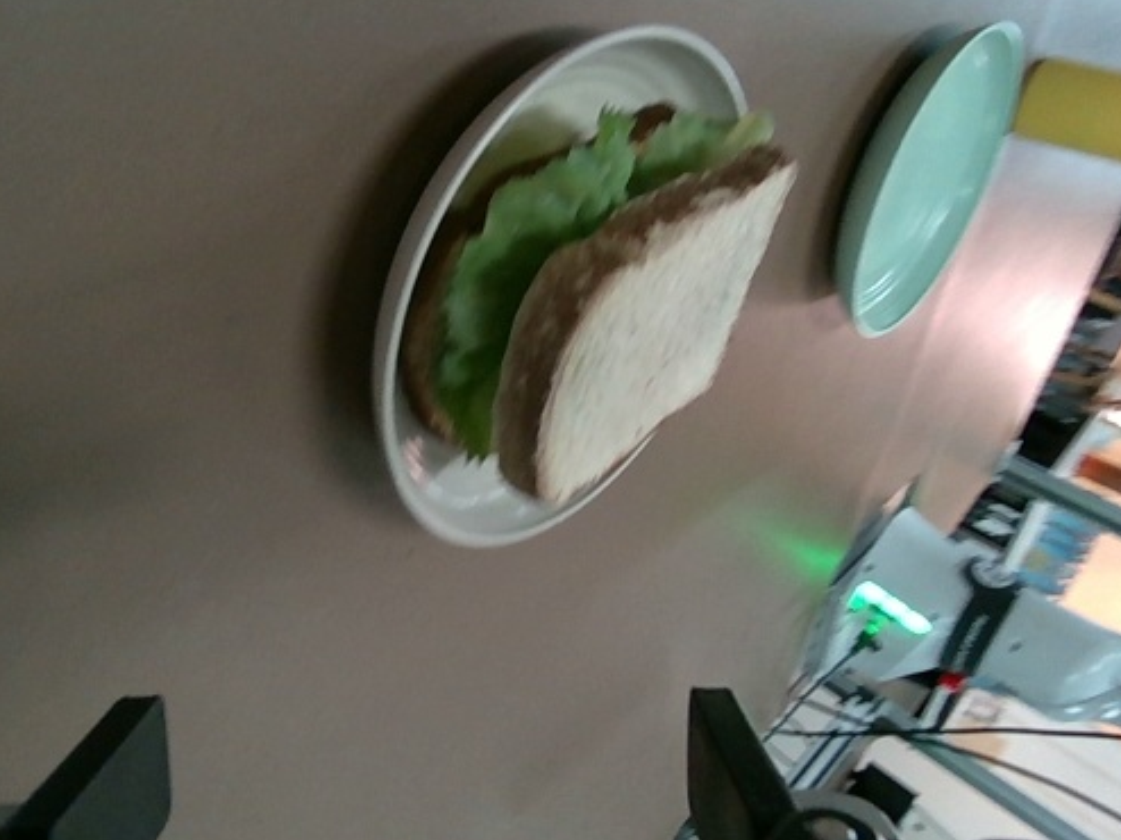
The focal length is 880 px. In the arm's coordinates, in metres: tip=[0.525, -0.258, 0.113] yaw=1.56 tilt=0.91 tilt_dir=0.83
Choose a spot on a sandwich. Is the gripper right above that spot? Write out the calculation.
Sandwich: at (582, 289)
Where the gripper would land: (131, 418)
Offset right in the picture ≈ 0.109 m
Offset up in the picture ≈ 0.020 m
Picture right, in the arm's axes = (cos(yaw), sin(yaw)) = (cos(1.56), sin(1.56)) = (0.011, 1.000)
Picture up, in the arm's axes = (-sin(yaw), cos(yaw)) = (-1.000, 0.011)
Move = offset right × picture right + offset up × picture up = 0.109 × (0.011, 1.000) + 0.020 × (-1.000, 0.011) = (-0.019, 0.109) m
Target = tip + move = (0.525, -0.258) + (-0.019, 0.109) = (0.506, -0.149) m
Distance to move = √((-0.019)² + 0.109²) = 0.111 m
Lined up (within 0.02 m)? 0.111 ≥ 0.02, so no
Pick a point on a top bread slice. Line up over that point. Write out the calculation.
Top bread slice: at (631, 309)
Where the gripper would land: (131, 418)
Offset right in the picture ≈ 0.131 m
Offset up in the picture ≈ 0.003 m
Picture right, in the arm's axes = (cos(yaw), sin(yaw)) = (cos(1.56), sin(1.56)) = (0.011, 1.000)
Picture up, in the arm's axes = (-sin(yaw), cos(yaw)) = (-1.000, 0.011)
Move = offset right × picture right + offset up × picture up = 0.131 × (0.011, 1.000) + 0.003 × (-1.000, 0.011) = (-0.002, 0.131) m
Target = tip + move = (0.525, -0.258) + (-0.002, 0.131) = (0.523, -0.127) m
Distance to move = √((-0.002)² + 0.131²) = 0.131 m
Lined up to begin with (within 0.02 m)? 0.131 ≥ 0.02, so no
